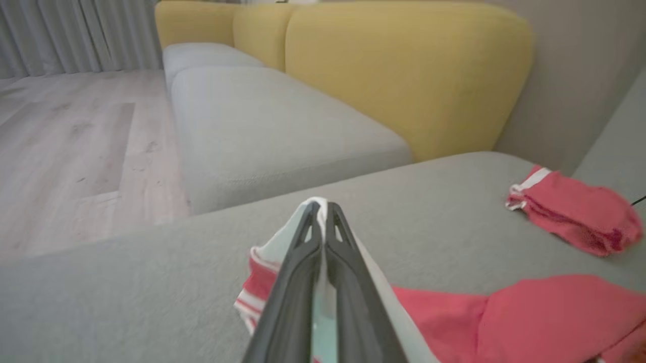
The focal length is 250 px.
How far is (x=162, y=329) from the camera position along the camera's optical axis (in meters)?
0.201

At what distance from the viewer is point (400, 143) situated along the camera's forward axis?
0.691 metres

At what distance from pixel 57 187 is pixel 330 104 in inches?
43.80

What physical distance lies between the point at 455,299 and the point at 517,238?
0.547ft

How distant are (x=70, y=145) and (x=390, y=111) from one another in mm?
1555

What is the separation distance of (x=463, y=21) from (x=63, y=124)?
6.747 feet

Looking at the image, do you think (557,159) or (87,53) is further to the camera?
(87,53)

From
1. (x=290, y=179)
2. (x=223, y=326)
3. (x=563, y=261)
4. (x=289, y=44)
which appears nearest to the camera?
(x=223, y=326)

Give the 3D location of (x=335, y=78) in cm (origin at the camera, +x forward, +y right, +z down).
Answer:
(101.8, 5.1, -47.6)

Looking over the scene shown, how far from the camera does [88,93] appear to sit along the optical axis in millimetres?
1876

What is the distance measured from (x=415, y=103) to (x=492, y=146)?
30.0 centimetres

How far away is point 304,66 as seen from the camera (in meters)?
1.234

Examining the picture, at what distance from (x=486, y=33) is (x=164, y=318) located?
2.573 feet

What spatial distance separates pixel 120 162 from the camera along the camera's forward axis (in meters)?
1.094

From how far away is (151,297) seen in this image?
22.5 cm

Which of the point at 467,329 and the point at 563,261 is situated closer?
the point at 467,329

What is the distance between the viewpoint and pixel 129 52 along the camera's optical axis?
8.452ft

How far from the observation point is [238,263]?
0.261 metres

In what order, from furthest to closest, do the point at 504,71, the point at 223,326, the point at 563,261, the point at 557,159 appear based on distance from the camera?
the point at 557,159
the point at 504,71
the point at 563,261
the point at 223,326

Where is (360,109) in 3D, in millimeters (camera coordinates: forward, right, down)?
(918, 137, -313)

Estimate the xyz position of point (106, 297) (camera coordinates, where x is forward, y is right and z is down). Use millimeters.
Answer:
(223, -204, 99)

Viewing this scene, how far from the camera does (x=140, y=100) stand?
1821 mm

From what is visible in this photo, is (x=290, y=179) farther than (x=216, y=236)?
Yes
